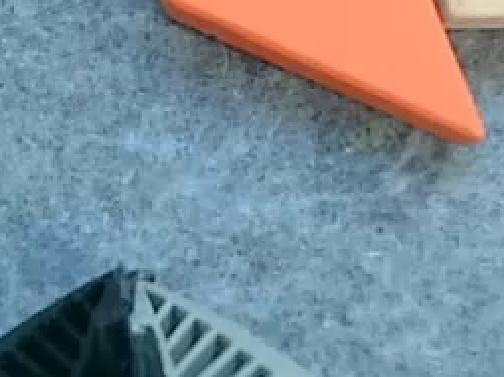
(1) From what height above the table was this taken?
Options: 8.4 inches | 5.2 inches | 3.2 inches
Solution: 5.2 inches
